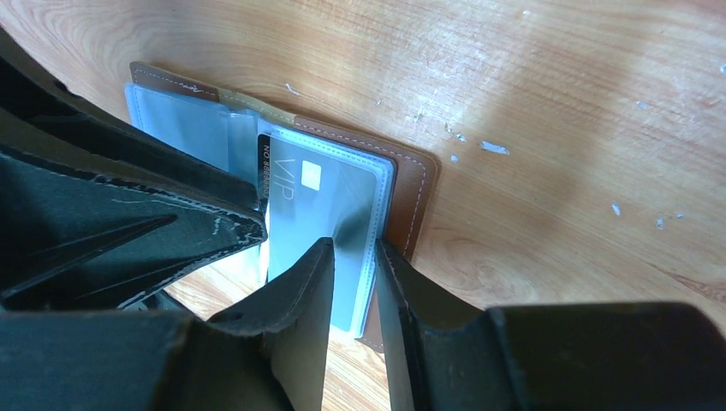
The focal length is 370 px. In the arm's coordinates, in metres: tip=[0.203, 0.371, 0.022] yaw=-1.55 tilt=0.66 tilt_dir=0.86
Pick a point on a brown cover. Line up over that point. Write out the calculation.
Brown cover: pixel (417, 166)
Where the gripper would land: (348, 244)
Error right in the picture ≈ 0.026 m
Error up in the picture ≈ 0.036 m
Picture right, in the arm's axes = (cos(yaw), sin(yaw)) = (cos(-1.55), sin(-1.55)) = (0.021, -1.000)
Picture up, in the arm's axes = (-sin(yaw), cos(yaw)) = (1.000, 0.021)
Move = error right · picture right + error up · picture up = 0.026 · (0.021, -1.000) + 0.036 · (1.000, 0.021) = (0.037, -0.025) m
Goal = tip + move = (0.203, 0.371) + (0.037, -0.025) = (0.240, 0.346) m
Distance to move = √(0.037² + (-0.025)²) = 0.045 m
Lined up before the move (within 0.02 m)? 0.045 ≥ 0.02, so no
